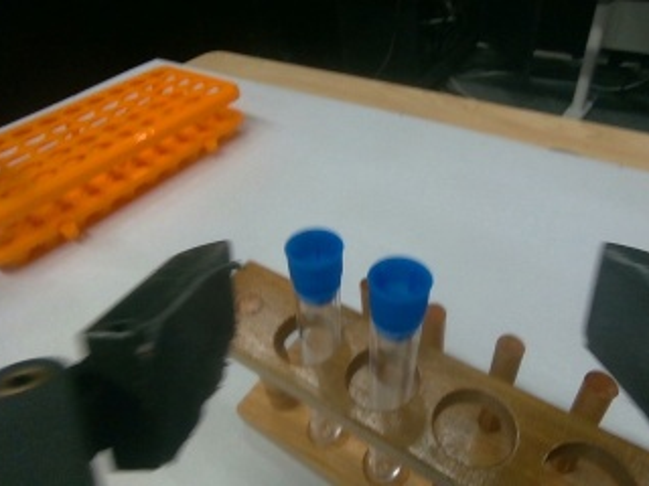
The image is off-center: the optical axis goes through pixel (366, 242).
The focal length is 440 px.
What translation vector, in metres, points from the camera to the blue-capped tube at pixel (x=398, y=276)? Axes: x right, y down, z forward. [0.008, 0.009, 0.114]
